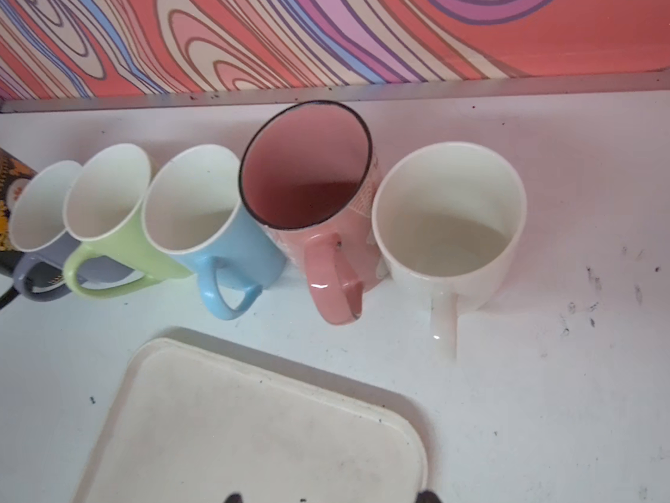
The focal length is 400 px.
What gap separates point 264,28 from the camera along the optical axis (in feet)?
1.39

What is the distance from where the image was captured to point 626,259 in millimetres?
284

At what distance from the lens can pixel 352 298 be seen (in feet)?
0.79

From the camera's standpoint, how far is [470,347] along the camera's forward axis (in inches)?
11.29

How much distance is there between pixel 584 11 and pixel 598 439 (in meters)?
0.30

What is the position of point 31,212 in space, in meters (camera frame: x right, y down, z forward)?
(-0.286, -0.033, 0.373)

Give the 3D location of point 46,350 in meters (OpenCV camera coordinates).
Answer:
(-0.299, 0.097, 0.399)

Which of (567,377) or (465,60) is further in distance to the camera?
(465,60)

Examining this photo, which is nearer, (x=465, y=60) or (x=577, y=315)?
(x=577, y=315)

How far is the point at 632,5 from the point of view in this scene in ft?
1.06

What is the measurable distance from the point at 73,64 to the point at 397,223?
521mm

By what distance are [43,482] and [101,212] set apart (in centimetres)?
23.4

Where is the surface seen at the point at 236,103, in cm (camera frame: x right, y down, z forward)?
(-11.9, -16.3, 49.1)

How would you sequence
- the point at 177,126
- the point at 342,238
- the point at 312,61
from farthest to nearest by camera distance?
the point at 177,126, the point at 312,61, the point at 342,238

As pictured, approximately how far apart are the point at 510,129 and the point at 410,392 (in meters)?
0.22

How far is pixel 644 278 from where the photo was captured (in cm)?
27.6

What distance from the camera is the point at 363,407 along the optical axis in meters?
0.28

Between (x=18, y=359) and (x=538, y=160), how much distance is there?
53.2 cm

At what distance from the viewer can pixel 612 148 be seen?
0.32m

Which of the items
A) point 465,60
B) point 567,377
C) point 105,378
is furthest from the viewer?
point 465,60

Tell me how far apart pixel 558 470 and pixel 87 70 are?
26.01 inches

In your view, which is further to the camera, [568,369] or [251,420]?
[251,420]

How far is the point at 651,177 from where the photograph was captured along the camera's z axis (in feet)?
1.00
